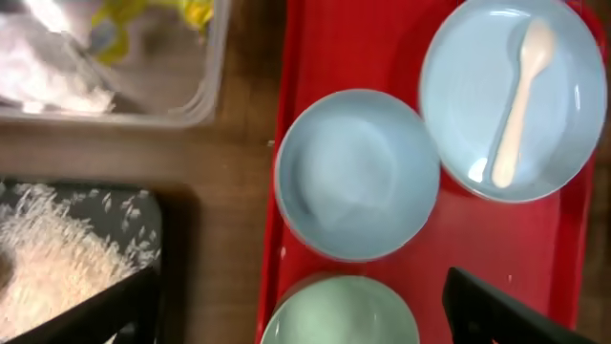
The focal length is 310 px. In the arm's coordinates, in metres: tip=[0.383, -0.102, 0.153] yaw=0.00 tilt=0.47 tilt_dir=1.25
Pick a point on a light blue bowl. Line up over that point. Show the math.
Light blue bowl: pixel (355, 174)
Going straight down, the gripper lands at: (273, 213)
Offset right in the picture ≈ 0.069 m
Offset up in the picture ≈ 0.031 m
Picture right, in the arm's axes = (cos(yaw), sin(yaw)) = (cos(0.00), sin(0.00)) = (1.000, 0.000)
Picture up, in the arm's axes = (-sin(yaw), cos(yaw)) = (0.000, 1.000)
Move = offset right × picture right + offset up × picture up = 0.069 × (1.000, 0.000) + 0.031 × (0.000, 1.000) = (0.069, 0.031) m
New position = tip + move = (0.383, -0.102) + (0.069, 0.031) = (0.452, -0.071) m
Distance to move = √(0.069² + 0.031²) = 0.076 m
Lined up before the move (within 0.02 m)? 0.076 ≥ 0.02, so no
